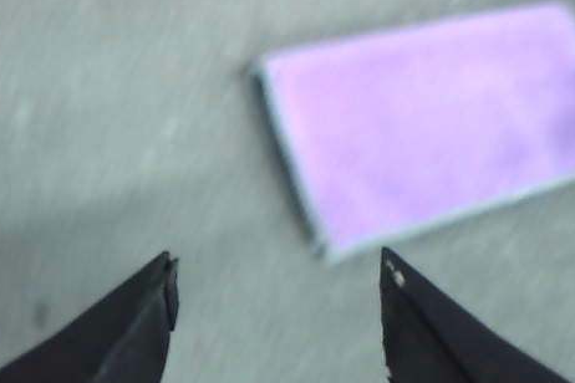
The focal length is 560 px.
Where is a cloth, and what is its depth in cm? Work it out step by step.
Position in the image: (441, 122)
Edge pixels: (411, 26), (473, 213)
Apparent size = sqrt((473 - 411)^2 + (213 - 26)^2) = 197 px
Real size ≈ 12.6 cm
Distance = focal length * real size / apparent size = 560 * 12.6 / 197 = 35.8 cm
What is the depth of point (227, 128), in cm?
32.9
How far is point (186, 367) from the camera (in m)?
0.276
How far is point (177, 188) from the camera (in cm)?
30.8
